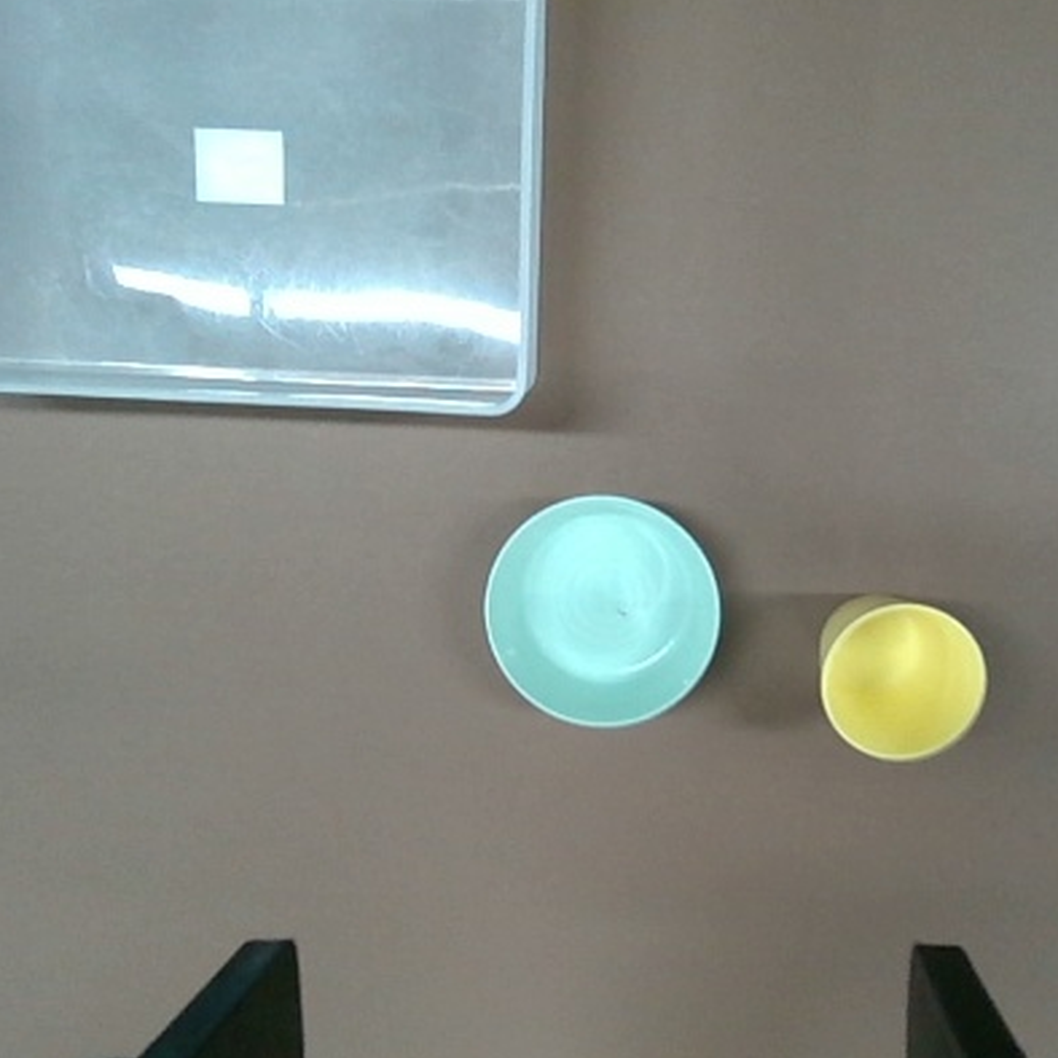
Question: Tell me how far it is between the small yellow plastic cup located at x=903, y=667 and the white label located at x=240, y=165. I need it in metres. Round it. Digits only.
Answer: 0.43

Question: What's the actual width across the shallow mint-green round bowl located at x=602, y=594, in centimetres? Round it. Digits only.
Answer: 12

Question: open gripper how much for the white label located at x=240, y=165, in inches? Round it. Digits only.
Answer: 2

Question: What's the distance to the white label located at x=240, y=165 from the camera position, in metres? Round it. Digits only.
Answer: 0.53

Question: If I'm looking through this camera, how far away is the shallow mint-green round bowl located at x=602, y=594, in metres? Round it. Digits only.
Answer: 0.57

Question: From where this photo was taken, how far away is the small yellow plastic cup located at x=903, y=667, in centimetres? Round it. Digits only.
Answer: 54

